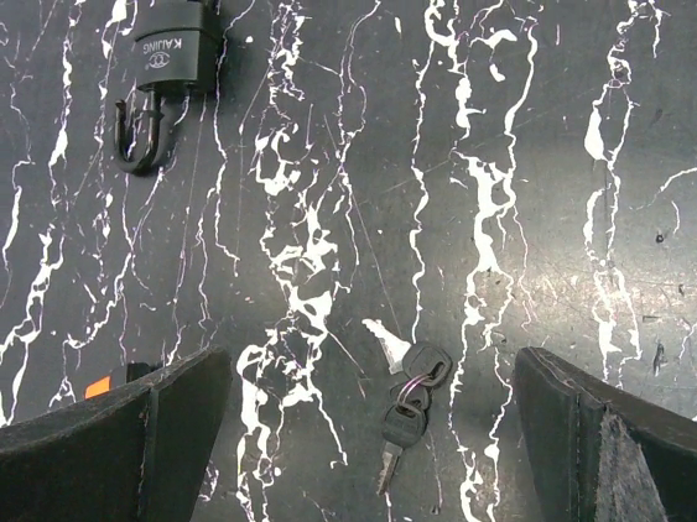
Operator: Rotate this picture by 180°. Which side is the padlock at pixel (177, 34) on relative to the black-headed key at pixel (427, 359), left or right?
a. right
b. left
Robot: a
Operator: With pixel columns counted from the left edge, is the centre column minus the padlock's column negative or positive?
a. negative
b. positive
Robot: b
Operator: If the gripper ignored the item closer to the image's bottom edge, which of the padlock or the black-headed key at pixel (427, 359) would it pick?
a. the padlock
b. the black-headed key
Robot: a
